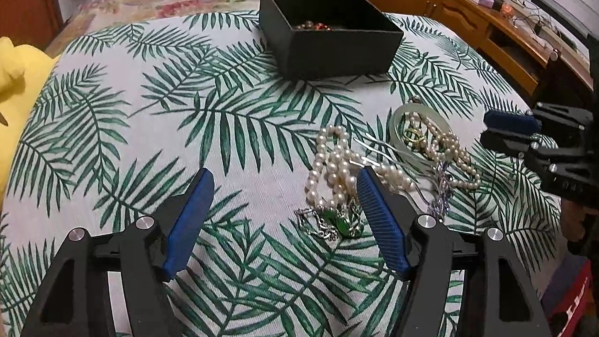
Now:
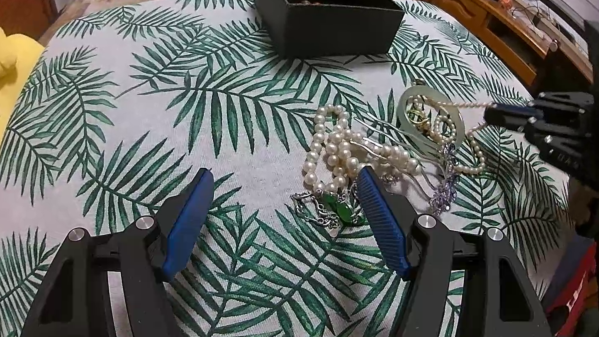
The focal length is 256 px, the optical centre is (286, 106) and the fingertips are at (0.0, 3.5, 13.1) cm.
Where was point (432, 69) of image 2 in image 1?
[431, 87]
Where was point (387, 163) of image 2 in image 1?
[384, 180]
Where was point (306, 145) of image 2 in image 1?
[309, 164]
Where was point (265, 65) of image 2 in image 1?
[270, 87]
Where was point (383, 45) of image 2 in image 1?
[382, 65]
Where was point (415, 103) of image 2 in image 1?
[412, 121]
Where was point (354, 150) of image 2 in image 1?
[353, 169]
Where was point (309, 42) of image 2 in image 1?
[312, 64]
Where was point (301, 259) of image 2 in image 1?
[303, 268]
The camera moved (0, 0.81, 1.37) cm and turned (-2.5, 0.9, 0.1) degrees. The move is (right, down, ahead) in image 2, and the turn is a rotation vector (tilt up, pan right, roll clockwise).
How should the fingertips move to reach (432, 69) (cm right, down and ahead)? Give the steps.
In image 1: (431, 87)
Lens distortion: too large to triangulate
Estimated depth ≈ 26.6 cm
Right of the camera ≈ 17.3 cm
Down from the camera ≈ -4.3 cm
Offset = (right, down, depth) - fingertips = (17.3, -4.3, 26.6) - (0.0, 3.5, 13.1) = (17.3, -7.8, 13.5) cm
Between the fingers? no
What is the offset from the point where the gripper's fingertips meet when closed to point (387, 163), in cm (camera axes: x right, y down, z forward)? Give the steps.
In image 1: (384, 180)
Lens distortion: too large to triangulate
Estimated depth ≈ 15.7 cm
Right of the camera ≈ 6.7 cm
Down from the camera ≈ 3.8 cm
Offset = (right, down, depth) - fingertips = (6.7, 3.8, 15.7) - (0.0, 3.5, 13.1) = (6.7, 0.3, 2.6) cm
Between the fingers? no
